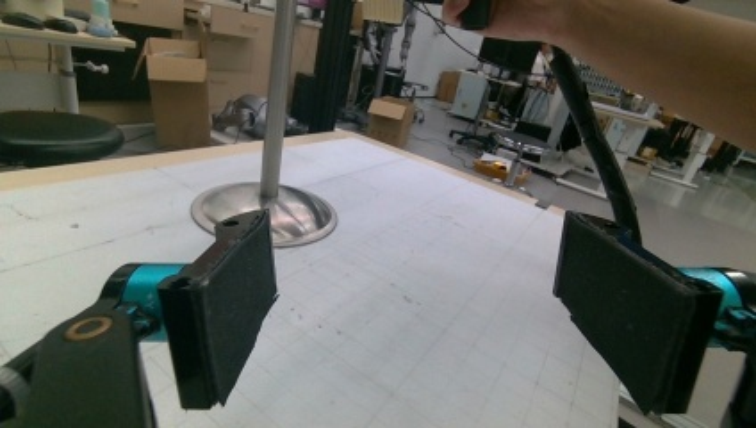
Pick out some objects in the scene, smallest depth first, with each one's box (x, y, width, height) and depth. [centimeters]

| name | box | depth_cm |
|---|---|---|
| white desk | [0, 132, 619, 296] | 32.1 |
| metal pole | [260, 0, 36, 198] | 35.1 |
| black office chair | [0, 111, 125, 57] | 91.5 |
| white desk | [0, 23, 136, 89] | 146.9 |
| metal pole | [57, 46, 21, 68] | 154.4 |
| brown cardboard box | [136, 37, 74, 113] | 184.6 |
| black round stool | [492, 130, 59, 66] | 209.7 |
| brown cardboard box | [367, 96, 47, 52] | 285.6 |
| metal pole | [374, 25, 22, 73] | 318.3 |
| brown cardboard box | [437, 71, 23, 32] | 429.3 |

